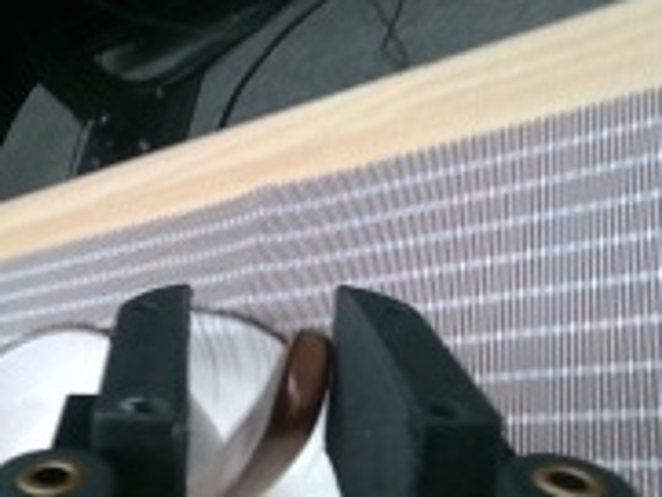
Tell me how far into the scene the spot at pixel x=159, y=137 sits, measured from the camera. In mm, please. 1549 mm or so.
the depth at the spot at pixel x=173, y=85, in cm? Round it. I'd say 161 cm.
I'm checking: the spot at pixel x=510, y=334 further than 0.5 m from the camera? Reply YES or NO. NO
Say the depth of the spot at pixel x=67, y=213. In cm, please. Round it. Close to 39 cm.
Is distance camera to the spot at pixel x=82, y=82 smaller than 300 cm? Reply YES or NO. YES
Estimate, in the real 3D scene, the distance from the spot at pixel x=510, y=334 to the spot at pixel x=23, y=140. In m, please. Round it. Somewhere around 1.48 m.
